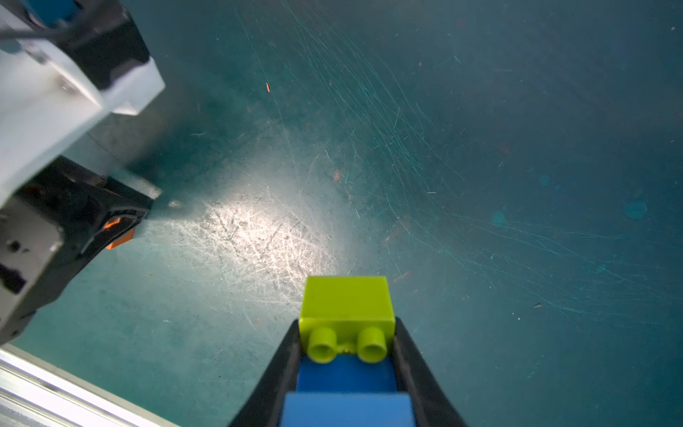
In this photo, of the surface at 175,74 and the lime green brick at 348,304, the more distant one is the surface at 175,74.
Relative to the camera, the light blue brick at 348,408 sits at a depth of 6 cm.
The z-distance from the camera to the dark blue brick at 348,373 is 8 cm.
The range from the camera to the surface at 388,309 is 8 cm.
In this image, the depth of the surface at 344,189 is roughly 20 cm.
